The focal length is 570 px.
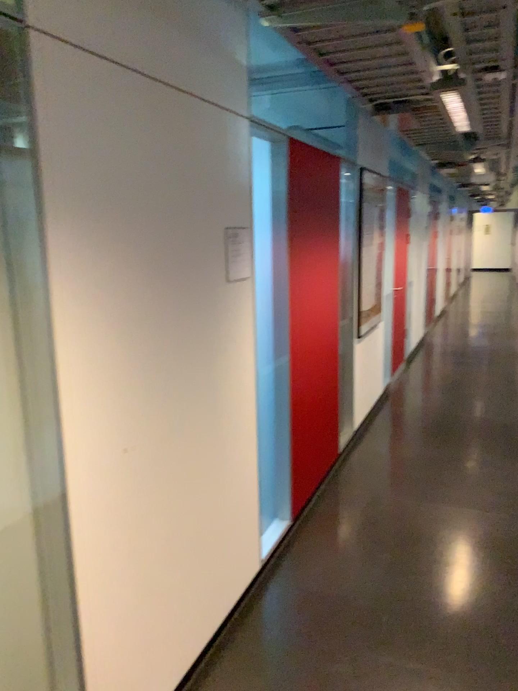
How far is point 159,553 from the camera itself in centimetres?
189

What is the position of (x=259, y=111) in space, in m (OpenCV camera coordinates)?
(0.01, -1.31, 3.30)

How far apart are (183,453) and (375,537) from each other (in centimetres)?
162

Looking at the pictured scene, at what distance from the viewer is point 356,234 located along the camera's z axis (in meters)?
4.17

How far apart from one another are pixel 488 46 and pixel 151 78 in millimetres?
1250

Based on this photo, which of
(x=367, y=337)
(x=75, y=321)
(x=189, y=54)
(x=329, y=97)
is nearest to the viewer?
(x=75, y=321)

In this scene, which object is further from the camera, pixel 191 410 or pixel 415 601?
pixel 415 601

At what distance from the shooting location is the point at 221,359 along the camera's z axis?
7.41 feet

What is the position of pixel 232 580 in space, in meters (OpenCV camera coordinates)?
(-0.11, 1.04, 2.46)

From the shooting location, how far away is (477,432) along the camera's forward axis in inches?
185

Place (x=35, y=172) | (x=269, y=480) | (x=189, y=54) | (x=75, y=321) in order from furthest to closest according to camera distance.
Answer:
(x=269, y=480) → (x=189, y=54) → (x=75, y=321) → (x=35, y=172)

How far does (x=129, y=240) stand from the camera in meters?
1.65

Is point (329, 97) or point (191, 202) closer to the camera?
point (191, 202)

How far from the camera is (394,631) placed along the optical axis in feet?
7.91

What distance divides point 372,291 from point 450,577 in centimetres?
257

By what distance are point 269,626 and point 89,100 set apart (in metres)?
2.15

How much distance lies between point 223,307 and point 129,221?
0.69 meters

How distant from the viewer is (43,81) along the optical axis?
1312 mm

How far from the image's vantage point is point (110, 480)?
5.36 feet

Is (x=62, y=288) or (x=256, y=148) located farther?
(x=256, y=148)

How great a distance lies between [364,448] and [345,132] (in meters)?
2.39

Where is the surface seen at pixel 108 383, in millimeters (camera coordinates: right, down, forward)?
(-420, 127, 1601)

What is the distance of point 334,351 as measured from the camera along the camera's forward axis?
3803 millimetres
